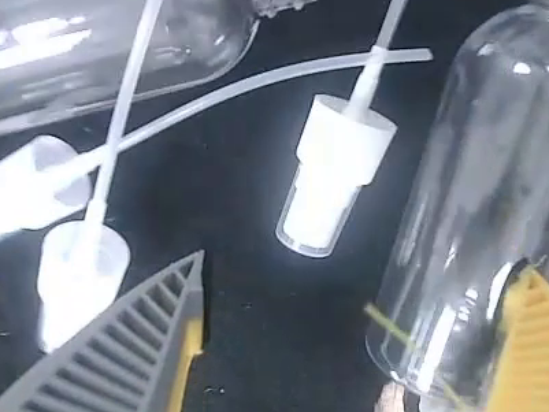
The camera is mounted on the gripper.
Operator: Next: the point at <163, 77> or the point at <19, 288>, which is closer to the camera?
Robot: Pretty sure it's the point at <163, 77>.
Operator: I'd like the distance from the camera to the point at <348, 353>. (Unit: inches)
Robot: About 7.9 in.
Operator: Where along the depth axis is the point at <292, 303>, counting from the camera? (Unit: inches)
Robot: That's 7.9 in.
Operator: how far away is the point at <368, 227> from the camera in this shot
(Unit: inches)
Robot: Roughly 7.5 in from the viewpoint.
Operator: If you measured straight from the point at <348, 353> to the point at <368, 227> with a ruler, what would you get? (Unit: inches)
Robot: It comes to 1.7 in.
